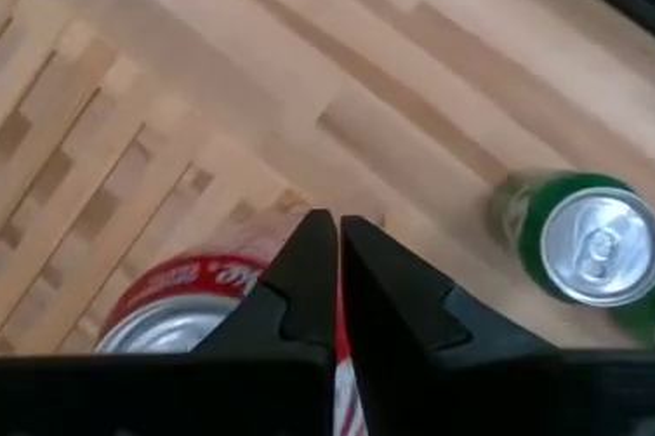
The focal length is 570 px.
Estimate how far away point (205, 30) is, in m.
0.41
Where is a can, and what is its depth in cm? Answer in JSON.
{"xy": [581, 230], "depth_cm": 25.7}
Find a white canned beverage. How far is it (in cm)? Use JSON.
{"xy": [190, 290], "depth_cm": 13.0}
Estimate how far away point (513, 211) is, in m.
0.30
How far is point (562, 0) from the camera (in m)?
0.37
